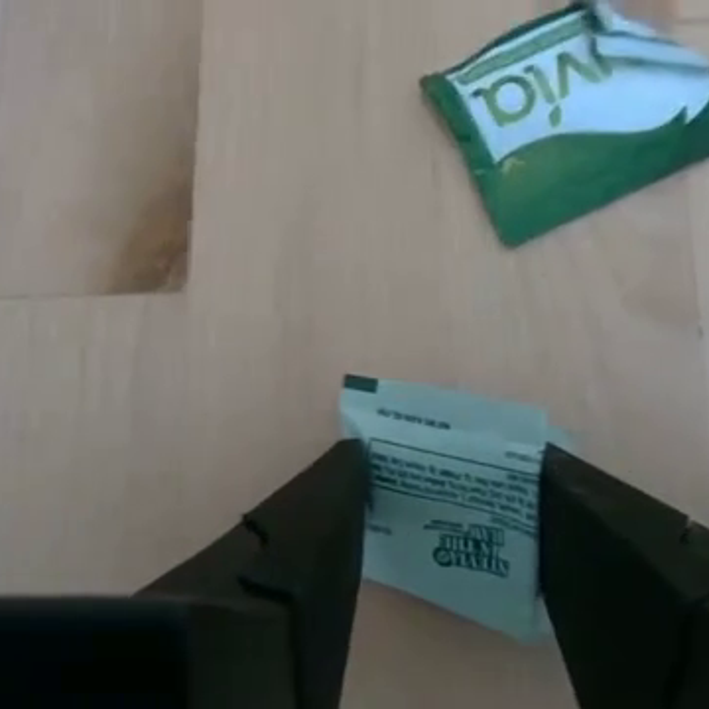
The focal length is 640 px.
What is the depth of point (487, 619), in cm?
9.2
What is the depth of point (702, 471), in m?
0.095
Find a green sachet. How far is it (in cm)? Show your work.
Location: (583, 109)
Edges: (464, 161), (695, 53)
Size in pixels = √((695 − 464)² + (161 − 53)²) = 255 px
Actual size ≈ 4.2 cm
Depth = focal length × actual size / size in pixels = 640 × 4.2 / 255 = 10.5 cm
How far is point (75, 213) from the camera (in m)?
0.098
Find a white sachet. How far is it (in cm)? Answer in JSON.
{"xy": [448, 483], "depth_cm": 9.2}
